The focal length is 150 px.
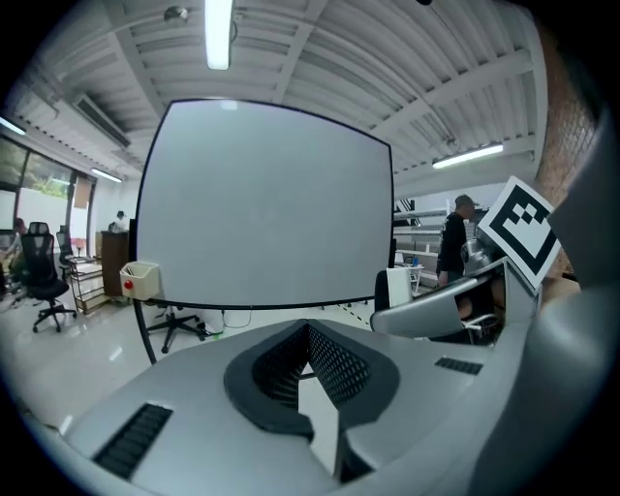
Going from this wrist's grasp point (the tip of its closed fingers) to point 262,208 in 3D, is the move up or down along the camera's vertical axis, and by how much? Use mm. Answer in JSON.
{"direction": "up", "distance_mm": 195}

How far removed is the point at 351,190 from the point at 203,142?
670 mm

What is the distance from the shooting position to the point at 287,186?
551mm

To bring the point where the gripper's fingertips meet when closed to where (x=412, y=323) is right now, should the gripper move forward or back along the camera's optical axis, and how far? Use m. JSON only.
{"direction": "back", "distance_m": 0.020}

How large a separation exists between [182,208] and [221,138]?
1.032ft

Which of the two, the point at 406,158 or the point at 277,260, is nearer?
the point at 277,260

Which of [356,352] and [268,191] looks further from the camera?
[268,191]

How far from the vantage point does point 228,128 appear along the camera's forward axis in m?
0.451

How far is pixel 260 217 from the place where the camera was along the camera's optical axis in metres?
0.520

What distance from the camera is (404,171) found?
2.997 metres

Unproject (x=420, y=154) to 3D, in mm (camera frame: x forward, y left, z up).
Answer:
(2361, -2328, 1956)

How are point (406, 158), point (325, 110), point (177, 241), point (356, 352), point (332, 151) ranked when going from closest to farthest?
point (356, 352), point (177, 241), point (332, 151), point (325, 110), point (406, 158)

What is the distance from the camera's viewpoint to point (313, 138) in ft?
1.907

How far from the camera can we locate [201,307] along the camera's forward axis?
18.28 inches

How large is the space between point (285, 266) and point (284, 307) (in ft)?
0.567

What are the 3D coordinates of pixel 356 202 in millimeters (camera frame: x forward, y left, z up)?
(672, -216, 211)

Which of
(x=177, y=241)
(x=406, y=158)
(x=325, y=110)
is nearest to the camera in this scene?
(x=177, y=241)

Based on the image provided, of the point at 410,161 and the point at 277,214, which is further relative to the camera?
the point at 410,161

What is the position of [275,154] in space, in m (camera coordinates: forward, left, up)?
(0.527, 0.144, 0.374)

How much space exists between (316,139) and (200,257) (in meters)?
0.692

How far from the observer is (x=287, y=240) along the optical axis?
0.560 metres

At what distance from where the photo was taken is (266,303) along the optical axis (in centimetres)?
54.6

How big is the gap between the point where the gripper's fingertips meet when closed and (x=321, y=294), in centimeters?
54.1

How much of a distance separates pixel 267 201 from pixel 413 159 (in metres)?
3.635

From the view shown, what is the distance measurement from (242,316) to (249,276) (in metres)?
1.794

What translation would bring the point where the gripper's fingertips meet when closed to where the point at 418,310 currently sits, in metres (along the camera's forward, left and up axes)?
(-0.021, -0.072, 0.006)

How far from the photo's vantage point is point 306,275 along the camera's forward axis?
0.597 meters
